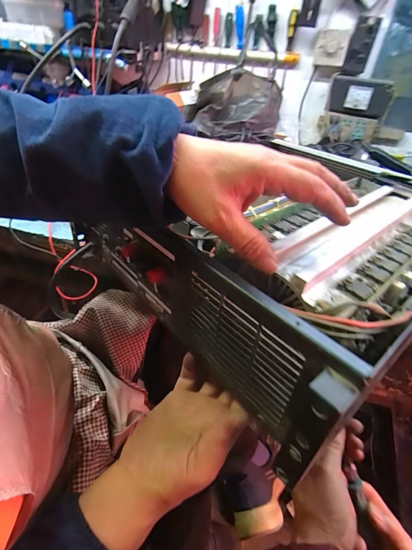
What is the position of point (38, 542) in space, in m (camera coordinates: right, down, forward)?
(-0.138, 0.221, 0.247)

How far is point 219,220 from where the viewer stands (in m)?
0.234

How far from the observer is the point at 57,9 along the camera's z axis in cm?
85.2

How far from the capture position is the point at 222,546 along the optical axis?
790 mm

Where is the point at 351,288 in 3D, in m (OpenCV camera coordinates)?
(0.131, 0.012, 0.270)

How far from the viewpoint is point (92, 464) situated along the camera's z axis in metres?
0.374

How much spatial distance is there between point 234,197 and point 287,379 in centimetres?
14.9

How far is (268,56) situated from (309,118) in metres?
0.248

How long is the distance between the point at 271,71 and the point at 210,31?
28.3 cm

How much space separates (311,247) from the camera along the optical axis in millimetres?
313

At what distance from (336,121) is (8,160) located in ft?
3.459

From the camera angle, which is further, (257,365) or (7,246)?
(7,246)

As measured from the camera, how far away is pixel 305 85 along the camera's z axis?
1034 mm

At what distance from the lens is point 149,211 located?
25.5 cm

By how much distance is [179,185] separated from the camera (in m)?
0.234

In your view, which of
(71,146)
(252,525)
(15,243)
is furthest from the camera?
(15,243)

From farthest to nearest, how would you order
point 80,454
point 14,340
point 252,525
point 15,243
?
point 15,243 > point 252,525 > point 80,454 > point 14,340

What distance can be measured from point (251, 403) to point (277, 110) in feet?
3.303

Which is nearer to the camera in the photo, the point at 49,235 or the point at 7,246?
the point at 49,235

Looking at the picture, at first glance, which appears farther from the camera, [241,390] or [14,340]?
[14,340]

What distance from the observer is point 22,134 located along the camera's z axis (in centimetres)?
24.2

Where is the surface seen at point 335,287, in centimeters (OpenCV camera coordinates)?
(12.1, 1.1, 28.0)

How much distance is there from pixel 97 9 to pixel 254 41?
0.488 metres
